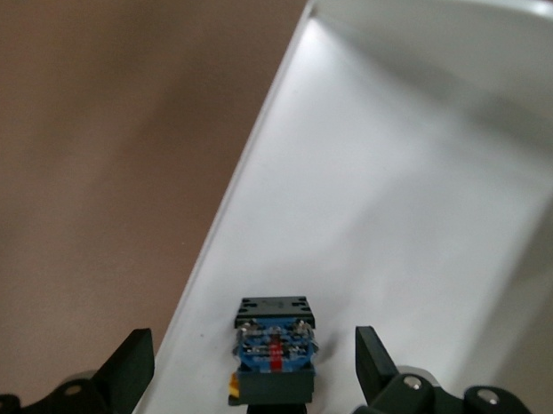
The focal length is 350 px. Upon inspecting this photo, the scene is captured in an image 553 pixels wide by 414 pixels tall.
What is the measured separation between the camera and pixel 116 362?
0.12m

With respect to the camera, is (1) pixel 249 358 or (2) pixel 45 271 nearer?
(1) pixel 249 358

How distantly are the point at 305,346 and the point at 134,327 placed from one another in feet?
0.76

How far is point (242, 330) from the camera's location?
0.16m

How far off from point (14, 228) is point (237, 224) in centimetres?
26.8

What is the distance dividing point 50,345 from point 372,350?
1.096ft

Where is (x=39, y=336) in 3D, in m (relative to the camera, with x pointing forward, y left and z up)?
(0.327, 0.228, -0.124)

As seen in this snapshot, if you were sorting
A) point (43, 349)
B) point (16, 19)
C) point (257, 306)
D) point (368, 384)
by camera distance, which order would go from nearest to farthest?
point (368, 384), point (257, 306), point (16, 19), point (43, 349)

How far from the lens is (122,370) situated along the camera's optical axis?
120 mm

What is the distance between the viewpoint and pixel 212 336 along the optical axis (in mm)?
183

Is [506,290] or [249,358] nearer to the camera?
[249,358]

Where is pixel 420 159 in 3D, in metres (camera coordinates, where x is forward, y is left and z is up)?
(0.178, -0.075, 0.025)

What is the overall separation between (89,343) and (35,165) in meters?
0.17

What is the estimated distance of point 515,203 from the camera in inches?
6.92

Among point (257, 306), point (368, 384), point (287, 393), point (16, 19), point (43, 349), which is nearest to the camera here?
point (368, 384)

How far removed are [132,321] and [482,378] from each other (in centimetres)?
28.5

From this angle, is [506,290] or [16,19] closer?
[506,290]

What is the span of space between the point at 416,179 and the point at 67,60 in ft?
1.03

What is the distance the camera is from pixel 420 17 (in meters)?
0.14

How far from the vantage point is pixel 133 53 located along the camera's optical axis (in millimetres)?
306

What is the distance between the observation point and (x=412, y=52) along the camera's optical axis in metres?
0.17

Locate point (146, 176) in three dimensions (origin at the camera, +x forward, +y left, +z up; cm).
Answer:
(31.5, 11.9, 2.8)

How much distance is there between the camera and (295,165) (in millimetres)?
173
